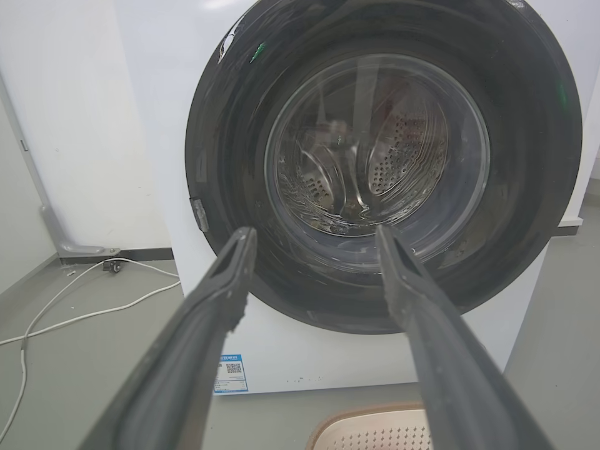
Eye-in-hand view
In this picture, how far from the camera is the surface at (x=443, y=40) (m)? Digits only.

0.32

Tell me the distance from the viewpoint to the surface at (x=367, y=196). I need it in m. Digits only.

0.50

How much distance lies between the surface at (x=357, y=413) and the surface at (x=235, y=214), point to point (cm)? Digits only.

35

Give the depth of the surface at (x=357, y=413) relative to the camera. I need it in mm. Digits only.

468

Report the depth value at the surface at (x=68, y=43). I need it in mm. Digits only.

870

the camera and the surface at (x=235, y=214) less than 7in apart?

no

